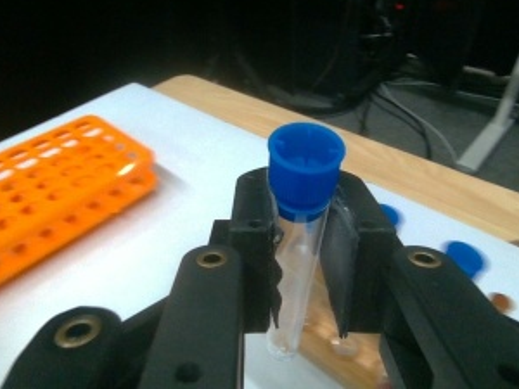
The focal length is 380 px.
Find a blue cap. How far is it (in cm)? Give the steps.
Position in the image: (307, 147)
Endpoints: (307, 123), (307, 218)
Size in pixels = 218 − 123 = 95 px
Actual size ≈ 1.9 cm
Distance from the camera = focal length × actual size ÷ size in pixels = 380 × 1.9 ÷ 95 = 7.6 cm
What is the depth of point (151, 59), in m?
1.421
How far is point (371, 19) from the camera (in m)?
1.687
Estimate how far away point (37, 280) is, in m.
0.304
